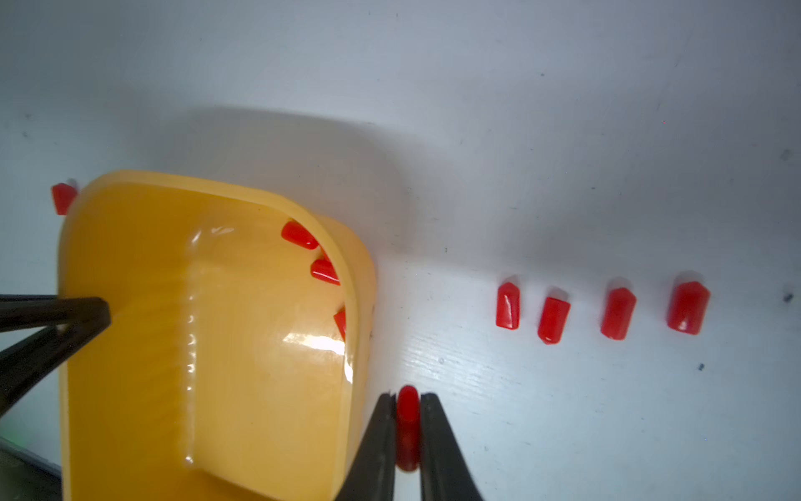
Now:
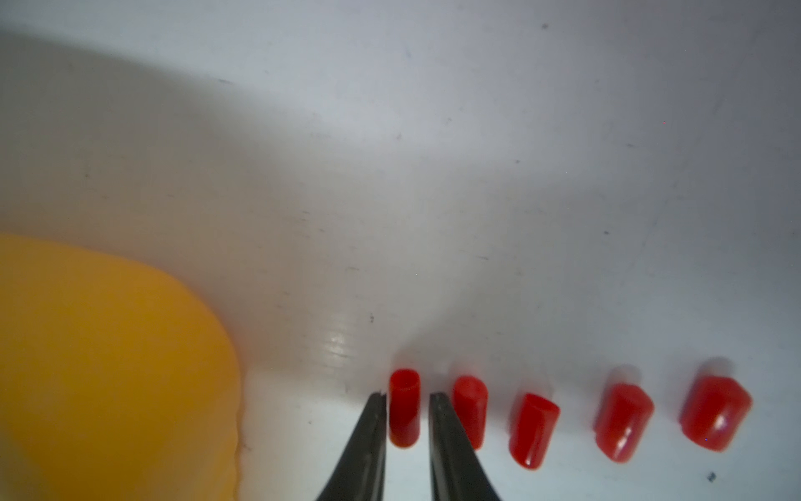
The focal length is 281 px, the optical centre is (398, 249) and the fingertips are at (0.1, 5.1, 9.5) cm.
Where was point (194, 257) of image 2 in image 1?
[349, 213]
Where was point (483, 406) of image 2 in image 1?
[517, 302]
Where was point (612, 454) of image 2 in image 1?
[608, 334]
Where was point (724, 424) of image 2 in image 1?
[693, 314]
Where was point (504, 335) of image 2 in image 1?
[531, 257]
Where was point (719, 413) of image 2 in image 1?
[688, 305]
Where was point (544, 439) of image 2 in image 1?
[560, 324]
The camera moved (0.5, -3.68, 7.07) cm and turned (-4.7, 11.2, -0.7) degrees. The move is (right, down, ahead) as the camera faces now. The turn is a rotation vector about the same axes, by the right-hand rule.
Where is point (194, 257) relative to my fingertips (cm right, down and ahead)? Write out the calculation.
Same point in image 1: (349, 213)
Lens distortion: small
With the camera's turn undone = (349, 213) rotated by (4.7, -11.2, 0.7) degrees = (289, 185)
Parallax in x = 289 - 194 = 95 px
Pixels from centre = 289 - 398 = -109 px
Depth = (focal length × move right - pixels from centre × move ahead) / parallax = (281 × 0.5 - (-109) × 7.07) / 95 = (140.5 - (-770.63)) / 95 = 911.13 / 95 = 9.6 cm
Right of the camera = (x - centre x) × depth / focal length = (194 - 398) × 9.6 / 281 = -7.0 cm
Down from the camera = (y - centre y) × depth / focal length = (257 - 249) × 9.6 / 281 = 0.3 cm
From the fingertips = (right, down, depth) - fingertips = (-7.0, 0.3, 9.6) - (0.1, 5.1, 9.5) = (-7.1, -4.8, 0.1) cm
Between the fingers? no
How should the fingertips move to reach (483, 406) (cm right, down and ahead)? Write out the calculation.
Same point in image 1: (517, 302)
Lens distortion: small
With the camera's turn undone = (517, 302) rotated by (4.7, -11.2, 0.7) degrees = (455, 277)
Parallax in y = 277 - 406 = -129 px
Pixels from centre = 277 - 249 = 28 px
Depth = (focal length × move down - pixels from centre × move ahead) / parallax = (281 × (-3.68) - 28 × 7.07) / (-129) = (-1034.08 - 197.96) / (-129) = -1232.04 / (-129) = 9.6 cm
Right of the camera ≈ 2.9 cm
Down from the camera ≈ 5.0 cm
From the fingertips = (right, down, depth) - fingertips = (2.9, 5.0, 9.6) - (0.1, 5.1, 9.5) = (2.8, -0.1, 0.1) cm
Between the fingers? maybe
